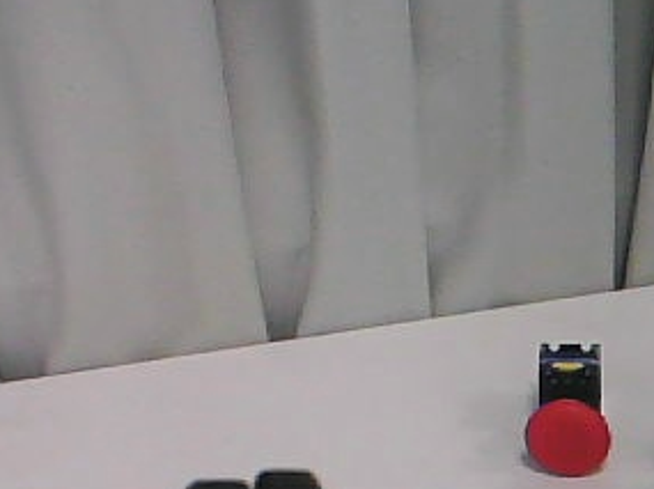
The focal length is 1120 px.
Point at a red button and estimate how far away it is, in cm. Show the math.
Pixel: (565, 432)
Edge pixels: (526, 438), (609, 438)
Size in pixels = 609 - 526 = 83 px
Actual size ≈ 3.7 cm
Depth = focal length × actual size / size in pixels = 1120 × 3.7 / 83 = 49.9 cm
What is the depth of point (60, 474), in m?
0.58
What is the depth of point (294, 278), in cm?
68.3
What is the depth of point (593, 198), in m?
0.68
